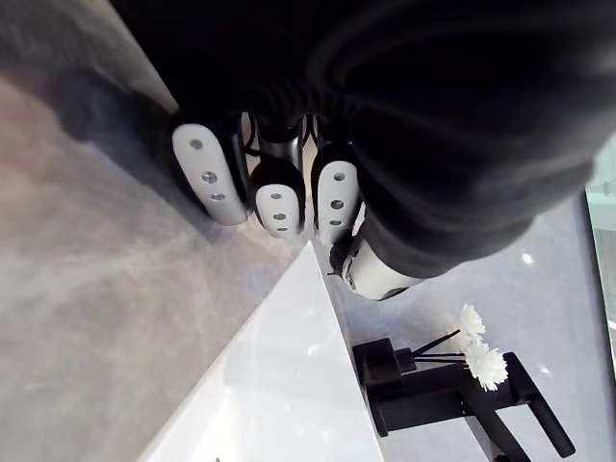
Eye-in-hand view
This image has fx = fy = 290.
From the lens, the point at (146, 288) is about 0.082 m away.
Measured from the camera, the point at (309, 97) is 0.070 m away.
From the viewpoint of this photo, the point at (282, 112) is 0.079 m away.
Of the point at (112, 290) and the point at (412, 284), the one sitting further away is the point at (412, 284).
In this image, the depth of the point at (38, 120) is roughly 0.064 m.
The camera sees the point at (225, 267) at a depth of 0.125 m.
